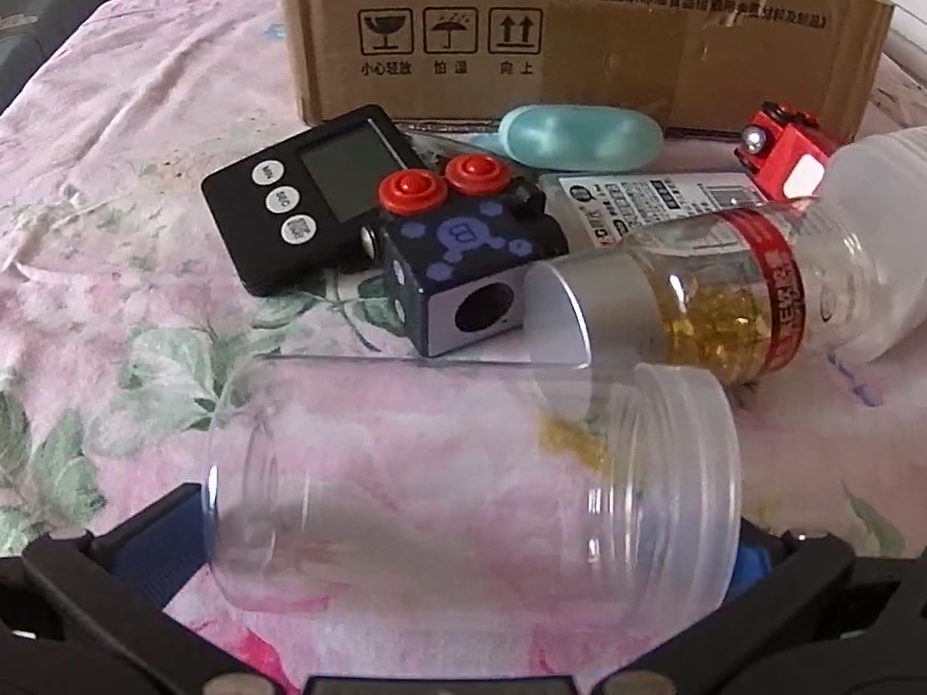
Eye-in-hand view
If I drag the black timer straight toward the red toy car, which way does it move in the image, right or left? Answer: right
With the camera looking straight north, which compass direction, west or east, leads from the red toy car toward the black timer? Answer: west
